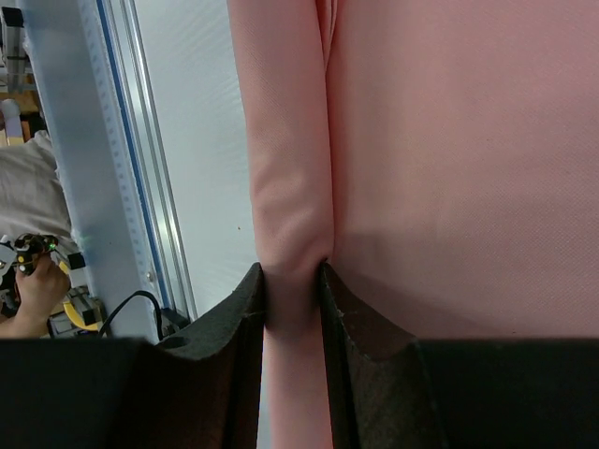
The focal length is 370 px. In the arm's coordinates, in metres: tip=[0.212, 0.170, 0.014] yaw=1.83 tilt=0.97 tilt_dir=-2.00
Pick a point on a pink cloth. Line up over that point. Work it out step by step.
Pink cloth: pixel (423, 131)
Where the gripper would land: (293, 276)
Offset right in the image: about 0.046 m
Offset up in the image: about 0.059 m
Image right, in the arm's axes = (cos(yaw), sin(yaw)) = (cos(1.83), sin(1.83)) = (-0.256, 0.967)
Image up, in the arm's axes = (-sin(yaw), cos(yaw)) = (-0.967, -0.256)
Move = offset right * image right + offset up * image up = 0.046 * (-0.256, 0.967) + 0.059 * (-0.967, -0.256) = (-0.069, 0.029) m
Goal = tip + move = (0.212, 0.170) + (-0.069, 0.029) = (0.143, 0.199) m
Distance to move = sqrt((-0.069)^2 + 0.029^2) = 0.075 m
Lined up to begin with (within 0.02 m)? 0.075 >= 0.02, so no
